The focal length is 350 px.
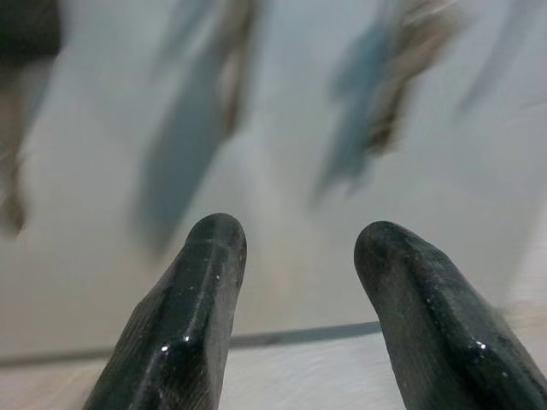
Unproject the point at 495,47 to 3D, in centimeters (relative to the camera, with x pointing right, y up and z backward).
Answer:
(8.0, 5.7, -12.8)

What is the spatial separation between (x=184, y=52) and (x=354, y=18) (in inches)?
2.15

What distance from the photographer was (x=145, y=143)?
109 mm

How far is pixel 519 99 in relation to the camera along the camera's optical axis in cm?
14.1

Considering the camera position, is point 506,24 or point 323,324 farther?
point 323,324

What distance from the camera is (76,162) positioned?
105 millimetres

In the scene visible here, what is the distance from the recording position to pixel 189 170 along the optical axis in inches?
4.57

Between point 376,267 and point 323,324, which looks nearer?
point 376,267

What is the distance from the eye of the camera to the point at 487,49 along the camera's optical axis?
0.416 feet

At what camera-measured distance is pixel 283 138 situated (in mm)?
120

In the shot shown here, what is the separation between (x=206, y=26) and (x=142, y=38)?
0.018 meters

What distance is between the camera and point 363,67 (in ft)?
0.386

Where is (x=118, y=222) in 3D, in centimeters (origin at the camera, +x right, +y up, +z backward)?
(-5.3, -0.7, -11.6)

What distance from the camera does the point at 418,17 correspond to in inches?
4.54

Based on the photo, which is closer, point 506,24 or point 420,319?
point 420,319

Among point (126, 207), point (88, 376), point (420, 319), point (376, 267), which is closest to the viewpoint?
point (420, 319)

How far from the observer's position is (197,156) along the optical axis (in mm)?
115

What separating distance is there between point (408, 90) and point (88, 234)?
4.74 inches

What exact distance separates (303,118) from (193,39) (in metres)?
0.042

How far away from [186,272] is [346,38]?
89 mm

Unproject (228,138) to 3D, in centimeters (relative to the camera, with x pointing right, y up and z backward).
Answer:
(-1.6, 2.1, -11.5)

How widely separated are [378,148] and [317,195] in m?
0.029

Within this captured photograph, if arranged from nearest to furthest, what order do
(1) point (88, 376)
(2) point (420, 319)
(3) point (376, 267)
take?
(2) point (420, 319), (3) point (376, 267), (1) point (88, 376)
